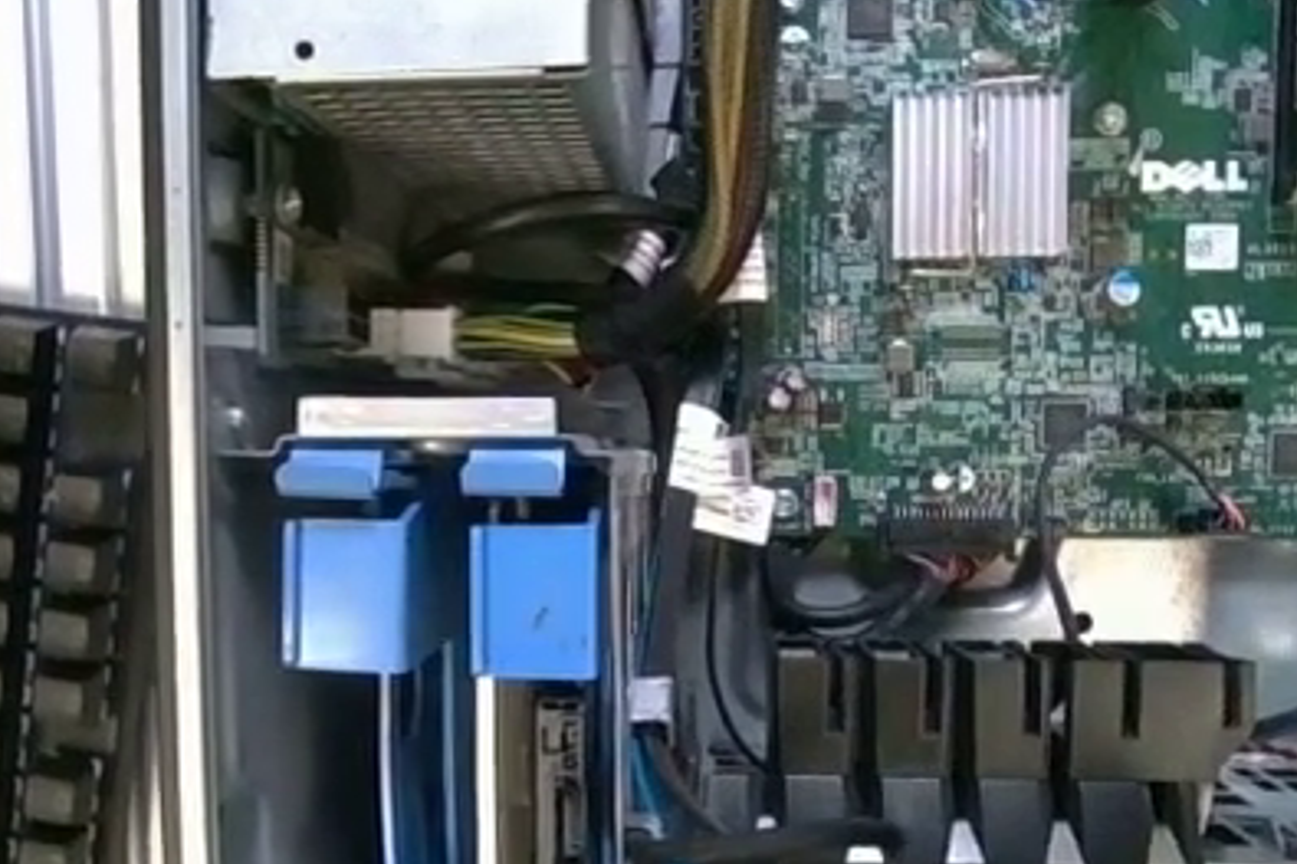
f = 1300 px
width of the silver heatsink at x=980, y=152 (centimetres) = 4.3
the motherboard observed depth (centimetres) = 33.3
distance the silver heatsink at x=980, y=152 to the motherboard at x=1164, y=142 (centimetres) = 4.9
